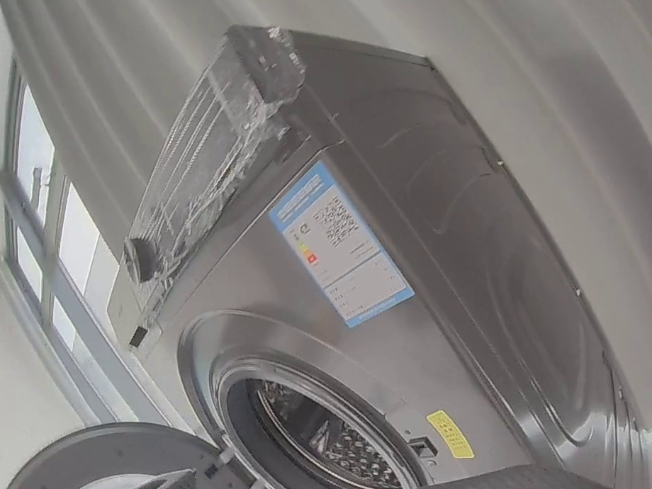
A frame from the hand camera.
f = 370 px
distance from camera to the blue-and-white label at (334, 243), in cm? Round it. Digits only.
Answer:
26
